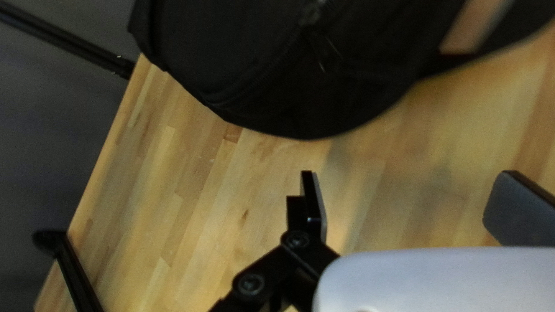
(1) Estimate how far pixel (132, 294) lies from pixel (88, 114) in the physical scene. Report lengths in millimetres. A rough figure will do. Digits only.
Solution: 490
(2) Let me know the depth of pixel (215, 51). Report lengths in millimetres. A rough figure will do. Digits only.
Solution: 208
(3) Now determine: pixel (430, 65) or pixel (308, 150), which is farther from the camera?
Solution: pixel (308, 150)
(4) Is pixel (356, 123) or is pixel (132, 294) the farther one from the camera?
Solution: pixel (132, 294)
(5) Find the distance between pixel (61, 205) and the camera. Report lengths in millimetres. A rough figure will do. Digits only.
Solution: 701
